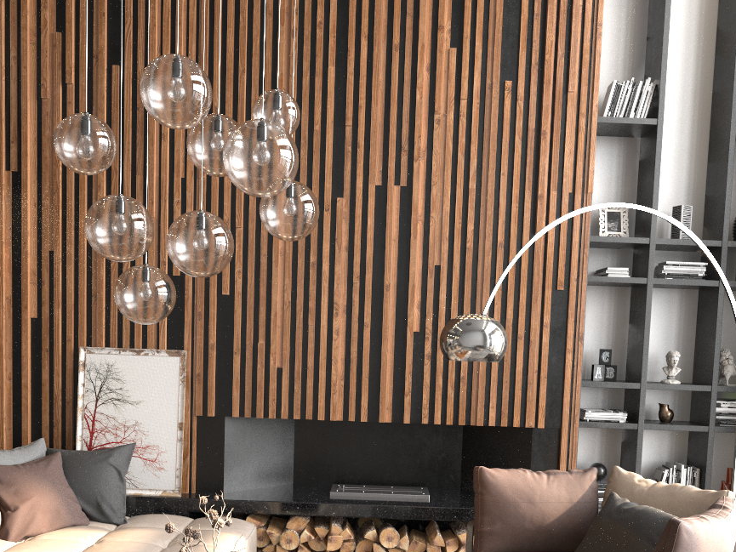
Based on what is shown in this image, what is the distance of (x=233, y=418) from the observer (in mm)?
5161

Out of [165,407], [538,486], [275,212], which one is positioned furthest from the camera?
[165,407]

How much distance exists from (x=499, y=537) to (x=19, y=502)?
2.72 m

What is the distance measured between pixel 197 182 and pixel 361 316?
142 cm

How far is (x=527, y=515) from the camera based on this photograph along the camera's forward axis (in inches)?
154

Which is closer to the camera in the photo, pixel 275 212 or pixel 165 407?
pixel 275 212

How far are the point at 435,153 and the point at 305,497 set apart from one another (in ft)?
8.24

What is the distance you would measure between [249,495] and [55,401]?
148cm

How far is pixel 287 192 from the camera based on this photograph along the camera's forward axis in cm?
298

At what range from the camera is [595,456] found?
5509mm

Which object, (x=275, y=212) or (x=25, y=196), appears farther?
(x=25, y=196)

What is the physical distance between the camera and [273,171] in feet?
7.76

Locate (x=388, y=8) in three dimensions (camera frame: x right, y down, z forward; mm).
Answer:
(139, -1755, 5310)

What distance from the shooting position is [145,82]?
2.41 meters

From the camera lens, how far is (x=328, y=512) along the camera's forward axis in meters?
4.86

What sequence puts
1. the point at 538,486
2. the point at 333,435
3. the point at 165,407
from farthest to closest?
1. the point at 333,435
2. the point at 165,407
3. the point at 538,486

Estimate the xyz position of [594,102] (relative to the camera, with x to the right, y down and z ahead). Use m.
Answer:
(1.52, -1.14, 5.21)

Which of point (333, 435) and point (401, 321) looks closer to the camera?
point (401, 321)

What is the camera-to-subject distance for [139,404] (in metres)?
5.04

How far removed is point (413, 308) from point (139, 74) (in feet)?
7.88

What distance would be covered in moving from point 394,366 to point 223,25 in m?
2.54

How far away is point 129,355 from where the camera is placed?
16.7 feet

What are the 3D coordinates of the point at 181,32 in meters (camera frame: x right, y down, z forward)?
(-1.23, -1.58, 5.29)
